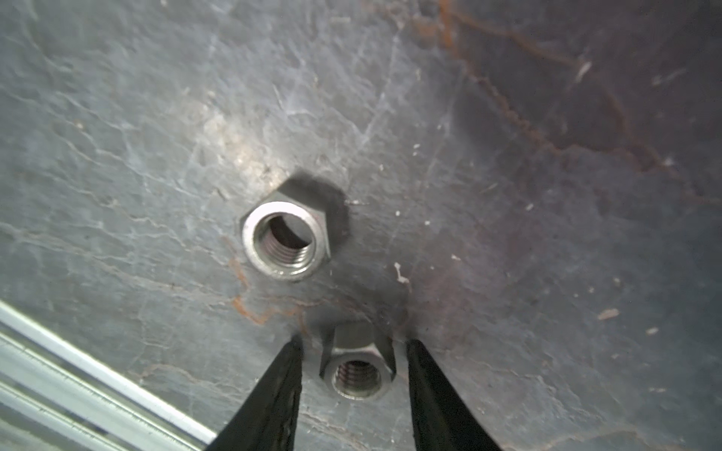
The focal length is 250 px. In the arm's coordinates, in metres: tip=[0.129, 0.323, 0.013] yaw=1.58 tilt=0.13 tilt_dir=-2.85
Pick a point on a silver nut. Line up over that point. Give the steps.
Silver nut: pixel (347, 356)
Spot straight below the gripper: (351, 360)
Offset right in the image: about -0.002 m
Offset up in the image: about 0.011 m
Image right, in the arm's axes = (cos(yaw), sin(yaw)) = (cos(1.58), sin(1.58)) = (-0.009, 1.000)
Image up, in the arm's axes = (-sin(yaw), cos(yaw)) = (-1.000, -0.009)
Move = offset right * image right + offset up * image up = -0.002 * (-0.009, 1.000) + 0.011 * (-1.000, -0.009) = (-0.011, -0.002) m
Target = tip + move = (0.129, 0.323) + (-0.011, -0.002) = (0.118, 0.321) m
Length of the move = sqrt((-0.011)^2 + (-0.002)^2) = 0.011 m
Lined up before moving (within 0.02 m)? 0.011 < 0.02, so yes
